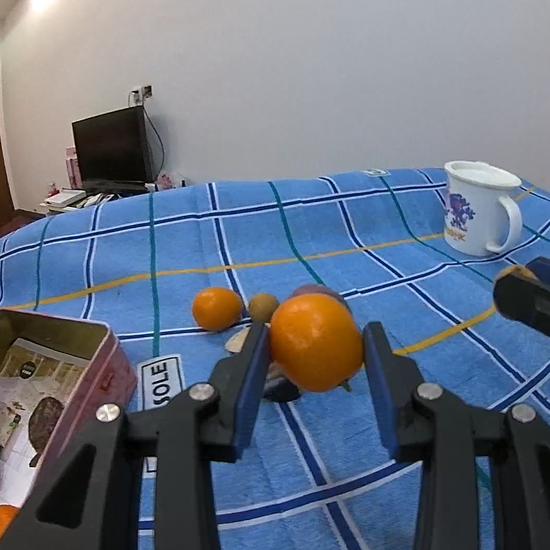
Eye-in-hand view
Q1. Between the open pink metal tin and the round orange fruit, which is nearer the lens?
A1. round orange fruit

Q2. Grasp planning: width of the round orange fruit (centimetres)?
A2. 3.4

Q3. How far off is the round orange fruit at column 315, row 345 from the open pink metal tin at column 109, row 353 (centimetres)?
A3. 14.1

